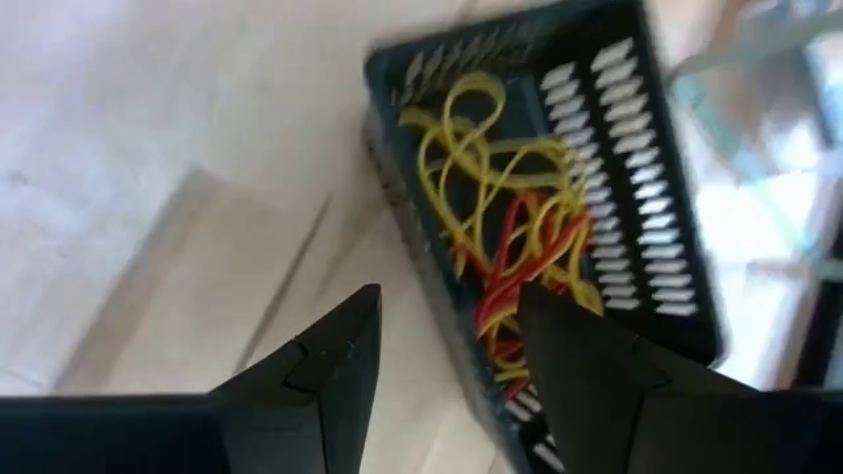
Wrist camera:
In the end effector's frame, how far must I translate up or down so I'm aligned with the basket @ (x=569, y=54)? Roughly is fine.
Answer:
0.06 meters up
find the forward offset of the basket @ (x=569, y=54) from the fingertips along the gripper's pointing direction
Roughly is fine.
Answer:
0.09 meters
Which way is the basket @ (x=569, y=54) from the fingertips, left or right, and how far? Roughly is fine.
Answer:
0.05 meters to the right
